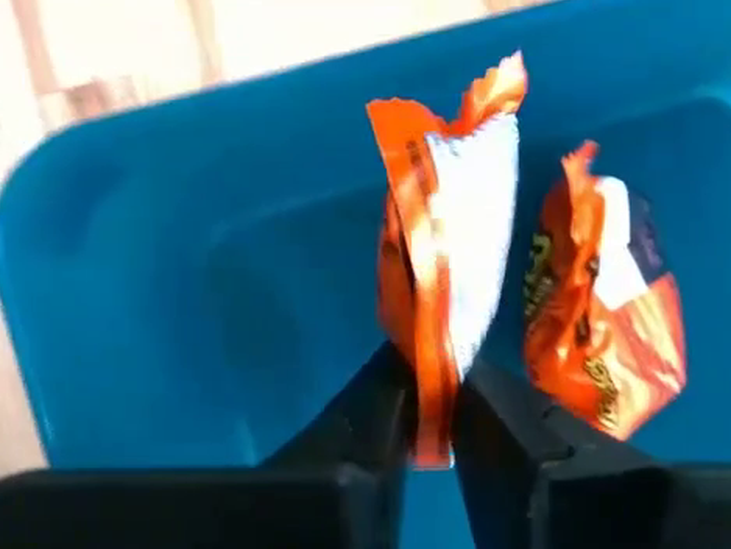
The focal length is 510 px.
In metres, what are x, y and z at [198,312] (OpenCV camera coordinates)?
(-0.046, 0.011, 0.141)

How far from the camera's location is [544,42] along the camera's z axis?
8.6cm

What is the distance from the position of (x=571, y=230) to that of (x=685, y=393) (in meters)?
0.07

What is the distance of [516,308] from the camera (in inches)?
5.65

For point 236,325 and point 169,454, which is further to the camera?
point 236,325

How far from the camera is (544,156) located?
0.14 meters

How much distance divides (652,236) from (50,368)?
125mm

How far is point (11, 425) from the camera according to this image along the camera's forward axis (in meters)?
0.15

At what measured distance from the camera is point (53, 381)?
82 millimetres

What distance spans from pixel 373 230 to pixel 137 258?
2.46 inches

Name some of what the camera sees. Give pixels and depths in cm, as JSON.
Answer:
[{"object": "bright orange candy packet", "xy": [444, 228], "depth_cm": 7.8}]

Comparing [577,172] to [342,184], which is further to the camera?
[342,184]

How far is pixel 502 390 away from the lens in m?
0.08

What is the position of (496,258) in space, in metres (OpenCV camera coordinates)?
(0.022, -0.003, 0.083)

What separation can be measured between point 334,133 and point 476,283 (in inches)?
1.82

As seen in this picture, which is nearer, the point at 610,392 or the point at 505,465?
the point at 505,465

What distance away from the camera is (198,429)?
0.13m

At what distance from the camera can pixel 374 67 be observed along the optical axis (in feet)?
0.26
